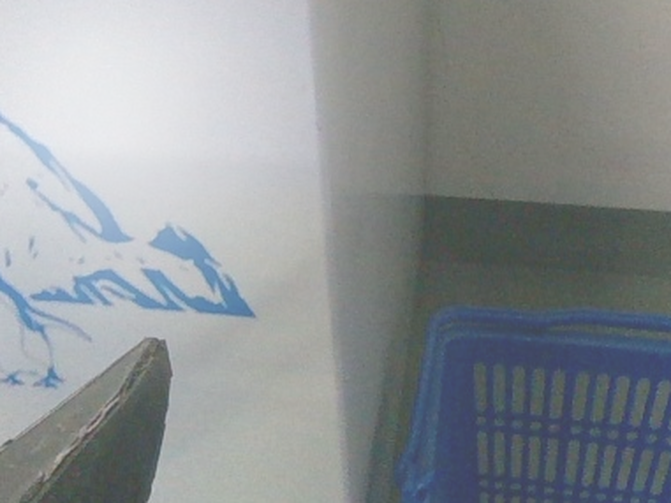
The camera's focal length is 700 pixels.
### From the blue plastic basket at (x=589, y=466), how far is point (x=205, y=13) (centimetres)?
52.1 centimetres

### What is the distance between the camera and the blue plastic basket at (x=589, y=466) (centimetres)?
60.4 centimetres.

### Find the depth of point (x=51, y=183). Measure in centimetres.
Depth: 30.3 centimetres.

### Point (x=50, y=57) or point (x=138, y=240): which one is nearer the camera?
Point (x=50, y=57) is in front.

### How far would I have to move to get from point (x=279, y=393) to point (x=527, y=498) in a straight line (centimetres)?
approx 36.7 centimetres

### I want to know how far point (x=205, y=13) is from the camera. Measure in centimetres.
About 25.1 centimetres.

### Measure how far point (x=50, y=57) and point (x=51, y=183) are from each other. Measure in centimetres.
Estimated: 5.7 centimetres.

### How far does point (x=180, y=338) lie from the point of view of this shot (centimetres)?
Approximately 34.7 centimetres.

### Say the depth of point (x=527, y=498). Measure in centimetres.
Looks like 63.1 centimetres.

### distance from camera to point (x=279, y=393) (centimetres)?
It's 36.4 centimetres away.

